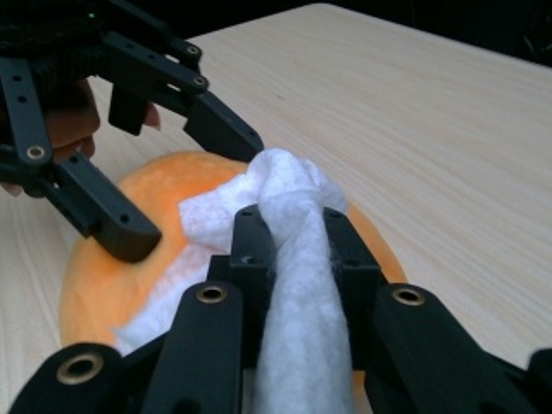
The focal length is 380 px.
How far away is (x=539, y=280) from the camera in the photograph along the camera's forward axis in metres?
0.222

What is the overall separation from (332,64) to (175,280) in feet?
1.337

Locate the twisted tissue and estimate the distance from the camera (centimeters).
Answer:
(295,259), 8.0 centimeters

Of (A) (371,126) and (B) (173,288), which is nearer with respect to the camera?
(B) (173,288)

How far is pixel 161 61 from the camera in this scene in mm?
165

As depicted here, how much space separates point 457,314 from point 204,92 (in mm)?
174

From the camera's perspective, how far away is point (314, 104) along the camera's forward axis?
1.243ft

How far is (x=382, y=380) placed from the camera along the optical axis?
6.3 cm

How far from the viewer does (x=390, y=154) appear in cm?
31.3

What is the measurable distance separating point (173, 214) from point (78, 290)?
3.6 centimetres

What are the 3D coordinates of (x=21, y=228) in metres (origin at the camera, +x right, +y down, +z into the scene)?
(-0.185, 0.016, 0.258)

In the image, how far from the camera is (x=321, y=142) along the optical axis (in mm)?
329

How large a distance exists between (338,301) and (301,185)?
1.84 inches

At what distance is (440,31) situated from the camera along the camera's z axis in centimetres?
150.0

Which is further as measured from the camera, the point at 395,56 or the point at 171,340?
the point at 395,56

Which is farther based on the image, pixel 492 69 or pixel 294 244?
pixel 492 69

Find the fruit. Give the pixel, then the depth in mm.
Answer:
[118,276], 103 mm

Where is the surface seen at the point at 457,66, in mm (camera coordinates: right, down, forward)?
(202, -157, 432)

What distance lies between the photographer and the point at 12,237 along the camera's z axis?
252mm
